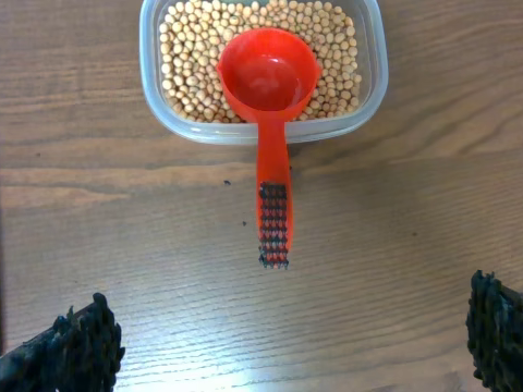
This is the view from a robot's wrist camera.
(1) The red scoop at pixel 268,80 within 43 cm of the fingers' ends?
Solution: Yes
